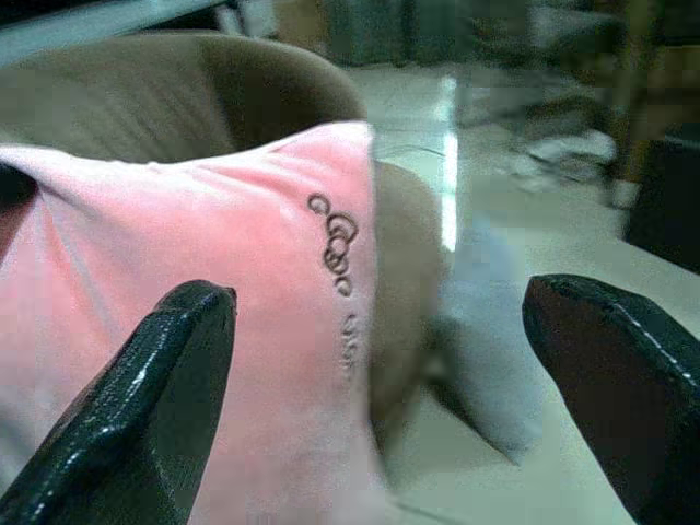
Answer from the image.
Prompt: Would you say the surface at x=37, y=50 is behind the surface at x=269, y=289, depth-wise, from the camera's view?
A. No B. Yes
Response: B. Yes

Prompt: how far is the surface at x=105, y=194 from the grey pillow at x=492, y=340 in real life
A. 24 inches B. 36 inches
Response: A. 24 inches

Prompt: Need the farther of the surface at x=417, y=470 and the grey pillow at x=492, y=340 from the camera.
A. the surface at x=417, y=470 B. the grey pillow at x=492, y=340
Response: A. the surface at x=417, y=470

